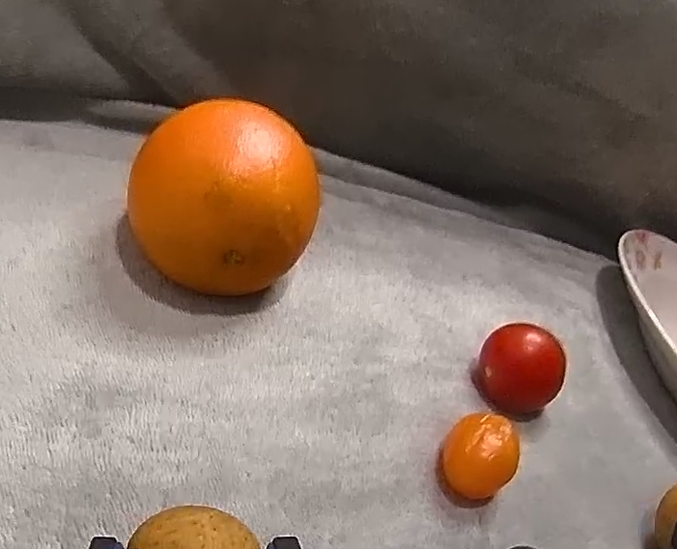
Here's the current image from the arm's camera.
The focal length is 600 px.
<question>What's farther from the viewpoint: pixel (270, 514) or pixel (558, 75)?</question>
<answer>Pixel (558, 75) is the more distant one.</answer>
<question>the depth at pixel (102, 1)?</question>
<answer>Close to 23.7 centimetres.</answer>
<question>I want to know how far pixel (113, 341) is from the camera.</question>
<answer>It's roughly 16.4 centimetres from the lens.</answer>
